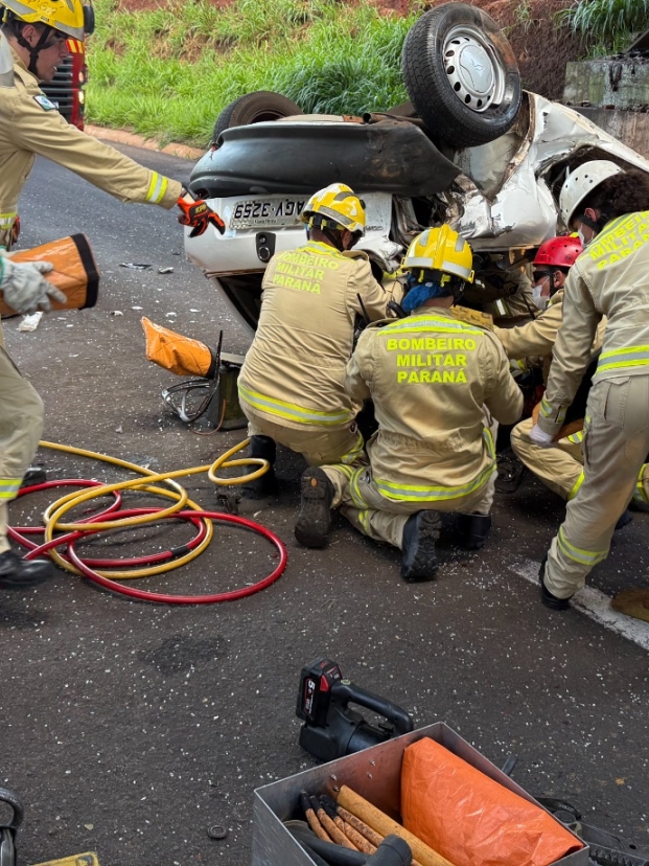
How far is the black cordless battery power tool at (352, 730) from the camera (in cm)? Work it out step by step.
Edges: (296, 714), (410, 715)
Real size parallel to the image plane ~ 28.7 cm
Size in the image = sqrt((410 - 296)**2 + (715 - 714)**2) = 114 px
Focal length ~ 1090 px
Distance from the camera = focal length * real size / size in the image = 1090 * 28.7 / 114 = 274.4 cm
